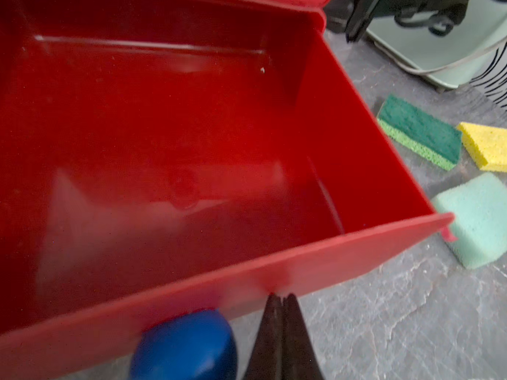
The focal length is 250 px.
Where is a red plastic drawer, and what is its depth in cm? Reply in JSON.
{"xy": [168, 167], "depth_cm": 15.6}
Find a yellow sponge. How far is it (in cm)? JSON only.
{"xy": [500, 150], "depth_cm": 36.2}
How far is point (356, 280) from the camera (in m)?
0.215
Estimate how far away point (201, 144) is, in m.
0.170
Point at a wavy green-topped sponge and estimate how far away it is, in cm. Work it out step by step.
Location: (429, 136)
Edge pixels: (380, 110), (459, 154)
Apparent size = √((459 − 380)² + (154 − 110)²) = 90 px
True size ≈ 11.7 cm
Distance from the camera = focal length × true size / apparent size = 250 × 11.7 / 90 = 32.5 cm
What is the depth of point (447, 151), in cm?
32.6
